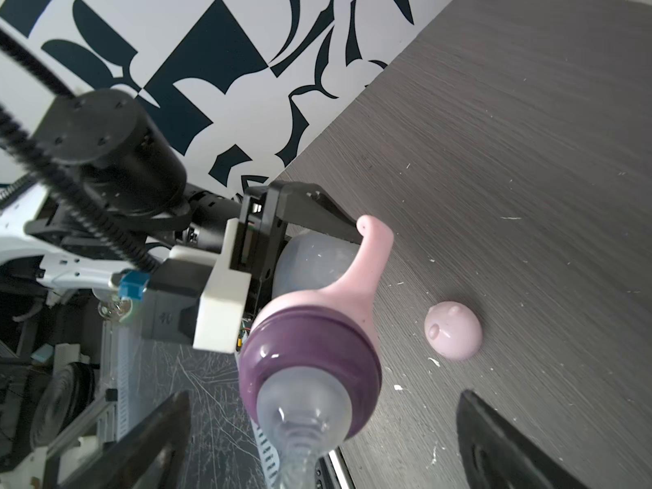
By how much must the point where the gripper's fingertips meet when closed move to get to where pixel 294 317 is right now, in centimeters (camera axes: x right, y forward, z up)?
(-1.4, 1.7, 2.3)

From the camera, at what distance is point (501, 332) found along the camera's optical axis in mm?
338

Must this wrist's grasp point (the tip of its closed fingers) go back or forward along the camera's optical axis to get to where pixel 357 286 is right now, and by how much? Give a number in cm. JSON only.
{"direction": "forward", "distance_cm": 3.5}

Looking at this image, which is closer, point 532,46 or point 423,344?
point 423,344

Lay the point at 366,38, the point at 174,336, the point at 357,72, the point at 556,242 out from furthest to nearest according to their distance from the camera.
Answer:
1. the point at 357,72
2. the point at 366,38
3. the point at 556,242
4. the point at 174,336

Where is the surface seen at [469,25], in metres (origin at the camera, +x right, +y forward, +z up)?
(0.285, 0.545, 0.405)

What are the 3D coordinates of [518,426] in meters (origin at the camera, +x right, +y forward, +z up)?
(0.213, 0.299, -0.187)

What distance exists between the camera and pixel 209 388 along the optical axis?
0.547m

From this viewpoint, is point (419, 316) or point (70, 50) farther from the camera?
point (70, 50)

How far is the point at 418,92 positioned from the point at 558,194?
1.040 ft

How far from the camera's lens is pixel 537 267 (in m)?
0.342

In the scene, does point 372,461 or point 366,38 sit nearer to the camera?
point 372,461

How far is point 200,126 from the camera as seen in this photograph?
601 millimetres

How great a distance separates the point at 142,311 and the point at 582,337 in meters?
0.410

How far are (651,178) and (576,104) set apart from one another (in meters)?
0.136

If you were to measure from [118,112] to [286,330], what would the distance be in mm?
167

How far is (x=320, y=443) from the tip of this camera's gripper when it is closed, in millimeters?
16

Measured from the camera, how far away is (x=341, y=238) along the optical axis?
19.2 centimetres

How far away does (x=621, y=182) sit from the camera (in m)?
0.329

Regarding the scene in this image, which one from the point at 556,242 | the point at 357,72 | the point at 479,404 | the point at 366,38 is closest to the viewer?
the point at 479,404

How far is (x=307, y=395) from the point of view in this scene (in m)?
0.101

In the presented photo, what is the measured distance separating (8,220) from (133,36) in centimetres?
37.7

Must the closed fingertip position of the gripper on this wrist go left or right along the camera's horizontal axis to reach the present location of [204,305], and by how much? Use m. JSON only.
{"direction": "left", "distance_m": 0.059}

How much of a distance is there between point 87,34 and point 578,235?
75.9 cm

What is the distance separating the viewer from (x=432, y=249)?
42.0 centimetres

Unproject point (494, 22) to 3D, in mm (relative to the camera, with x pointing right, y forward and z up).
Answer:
(317, 515, 388)

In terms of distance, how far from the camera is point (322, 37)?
0.592 meters
